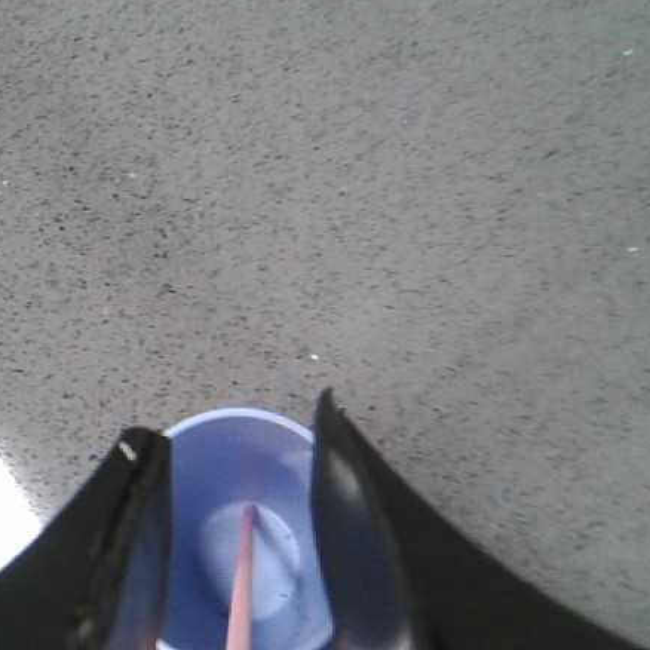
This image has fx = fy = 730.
* **the cup at (201, 508) left-right offset relative to the gripper:** 1.4 cm to the left
* **the chopstick at (242, 578) ahead of fingertips along the gripper's pointing direction:** 12.1 cm
* **EE-frame vertical error the cup at (201, 508):** 12.8 cm down
* **TCP to the cup at (201, 508) along tool axis:** 15.5 cm
